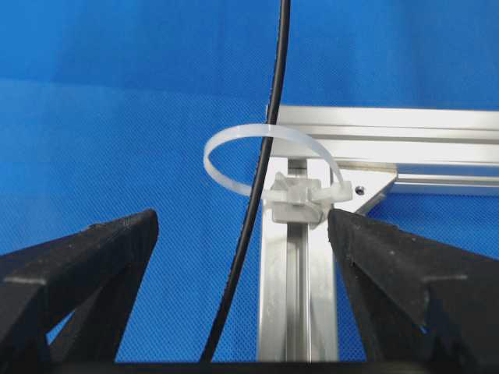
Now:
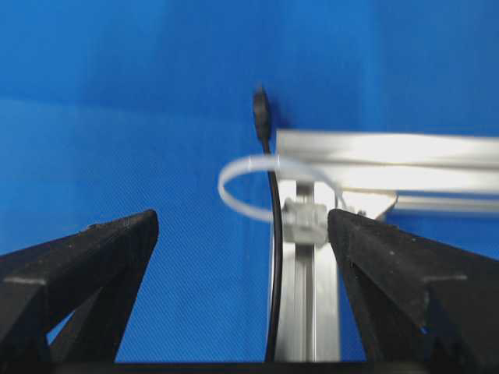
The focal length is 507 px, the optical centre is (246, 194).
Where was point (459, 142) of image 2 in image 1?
[463, 114]
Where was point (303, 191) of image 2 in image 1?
[295, 165]
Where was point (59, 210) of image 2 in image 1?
[35, 193]
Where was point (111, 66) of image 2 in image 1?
[92, 41]
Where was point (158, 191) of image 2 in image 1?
[141, 171]
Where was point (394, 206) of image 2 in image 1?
[395, 182]
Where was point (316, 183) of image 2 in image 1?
[310, 158]
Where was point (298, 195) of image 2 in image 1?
[290, 170]
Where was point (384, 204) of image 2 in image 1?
[384, 180]
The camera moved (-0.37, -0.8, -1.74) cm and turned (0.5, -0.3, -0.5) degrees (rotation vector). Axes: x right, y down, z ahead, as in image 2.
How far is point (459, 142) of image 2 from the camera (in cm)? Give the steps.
Match in image 1: (463, 114)
Lens distortion: small
Without the rotation = (463, 114) rotated by (-0.5, 0.3, 0.5) degrees = (467, 120)
Shift in y = 120 - 142 = -22 px
Pixels from centre = 120 - 194 = -74 px
Depth = (focal length * move down - pixels from centre * move ahead) / shift = (507 * (-0.8) - (-74) * (-1.74)) / (-22) = (-405.6 - 128.76) / (-22) = -534.36 / (-22) = 24.3 cm
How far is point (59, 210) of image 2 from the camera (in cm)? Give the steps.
Match in image 1: (35, 193)
Lens distortion: small
Without the rotation = (35, 193) rotated by (-0.5, 0.3, 0.5) degrees = (38, 196)
Shift in x = 38 - 59 = -21 px
Pixels from centre = 38 - 246 = -208 px
Depth = (focal length * move right - pixels from centre * move ahead) / shift = (507 * (-0.37) - (-208) * (-1.74)) / (-21) = (-187.59 - 361.92) / (-21) = -549.51 / (-21) = 26.2 cm
